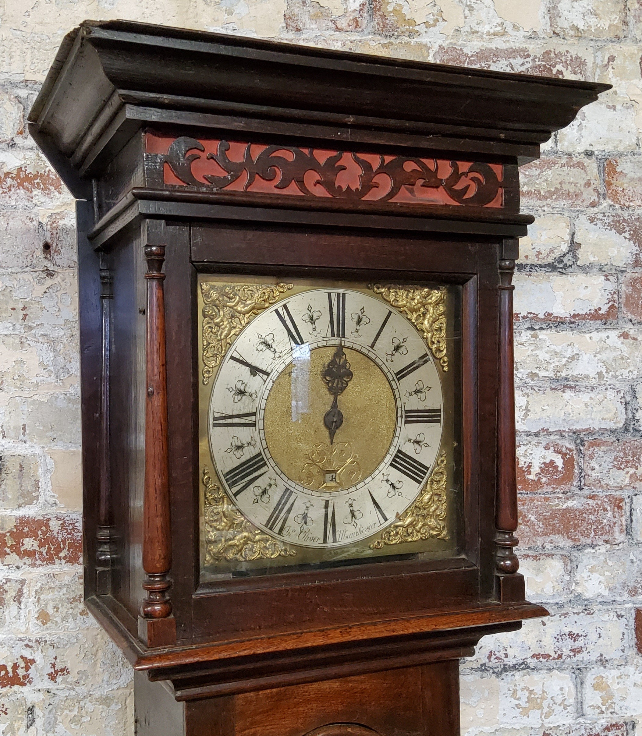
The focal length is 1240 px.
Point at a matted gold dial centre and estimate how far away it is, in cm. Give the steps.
Pixel: (310, 430)
Endpoints: (303, 485), (358, 351)
Apparent span = sqrt((358 - 303)^2 + (485 - 351)^2) = 145 px
True span ≈ 14.5 cm
Distance = focal length * true span / apparent span = 1240 * 14.5 / 145 = 124.0 cm
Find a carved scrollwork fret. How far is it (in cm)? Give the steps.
Pixel: (331, 174)
Endpoints: (163, 160), (502, 189)
Apparent span = sqrt((502 - 163)^2 + (189 - 160)^2) = 340 px
True span ≈ 33.9 cm
Distance = focal length * true span / apparent span = 1240 * 33.9 / 340 = 123.6 cm
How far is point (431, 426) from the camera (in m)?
1.296
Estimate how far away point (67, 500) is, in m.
1.468
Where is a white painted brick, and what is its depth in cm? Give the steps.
Pixel: (568, 409)
Endpoints: (515, 409), (624, 409)
Apparent span = 624 - 515 = 109 px
True span ≈ 14.2 cm
Distance = focal length * true span / apparent span = 1240 * 14.2 / 109 = 161.5 cm
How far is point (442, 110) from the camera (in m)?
1.239
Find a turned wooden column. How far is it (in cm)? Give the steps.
Pixel: (156, 469)
Endpoints: (156, 245), (156, 645)
Apparent span = 645 - 245 = 400 px
True span ≈ 38.0 cm
Distance = focal length * true span / apparent span = 1240 * 38.0 / 400 = 117.8 cm
